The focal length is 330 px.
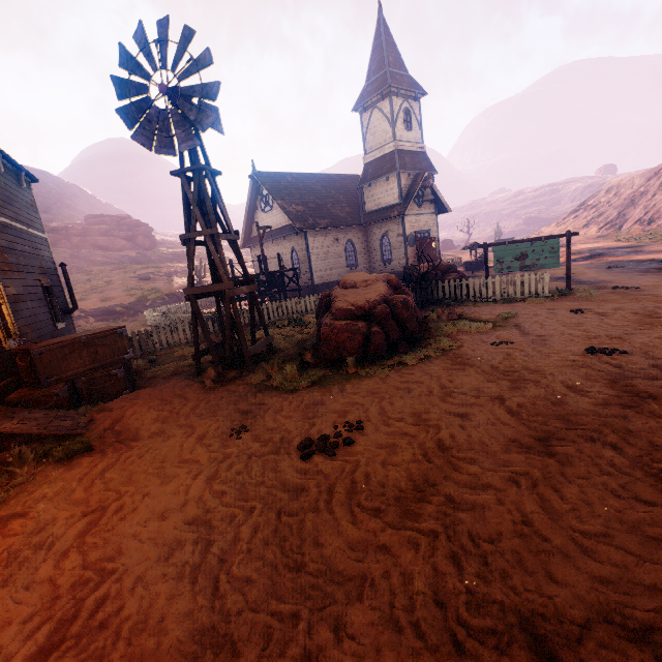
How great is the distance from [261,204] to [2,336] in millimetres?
23331

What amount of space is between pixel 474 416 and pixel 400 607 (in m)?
3.14

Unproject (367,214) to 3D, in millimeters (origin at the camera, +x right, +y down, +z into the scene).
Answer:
(2957, -9371, 26656)

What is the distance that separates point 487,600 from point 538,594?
37 centimetres

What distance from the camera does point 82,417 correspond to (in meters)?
6.51

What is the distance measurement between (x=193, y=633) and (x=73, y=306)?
13.6 meters

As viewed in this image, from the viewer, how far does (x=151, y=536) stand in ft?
11.8

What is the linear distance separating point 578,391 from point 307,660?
534 cm

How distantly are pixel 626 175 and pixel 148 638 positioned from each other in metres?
110

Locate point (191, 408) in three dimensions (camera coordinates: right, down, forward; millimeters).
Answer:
(-2926, 1621, 6961)

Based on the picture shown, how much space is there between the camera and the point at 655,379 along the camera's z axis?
539 centimetres

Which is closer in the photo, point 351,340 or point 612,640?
point 612,640

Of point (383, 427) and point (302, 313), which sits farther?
point (302, 313)

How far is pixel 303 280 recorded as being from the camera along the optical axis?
25750 mm

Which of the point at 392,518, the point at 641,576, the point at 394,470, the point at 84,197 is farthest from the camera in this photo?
the point at 84,197

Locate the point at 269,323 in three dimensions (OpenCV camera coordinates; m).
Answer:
(-3.07, -0.39, 16.50)

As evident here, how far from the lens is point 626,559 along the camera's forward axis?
2596 millimetres

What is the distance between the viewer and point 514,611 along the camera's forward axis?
7.82ft

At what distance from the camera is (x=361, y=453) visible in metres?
4.54

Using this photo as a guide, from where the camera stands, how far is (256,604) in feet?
8.90

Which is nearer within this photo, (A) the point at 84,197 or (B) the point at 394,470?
(B) the point at 394,470

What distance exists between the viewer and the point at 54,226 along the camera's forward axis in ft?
148

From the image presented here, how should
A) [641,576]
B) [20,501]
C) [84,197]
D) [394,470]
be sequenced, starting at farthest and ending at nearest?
[84,197] → [20,501] → [394,470] → [641,576]
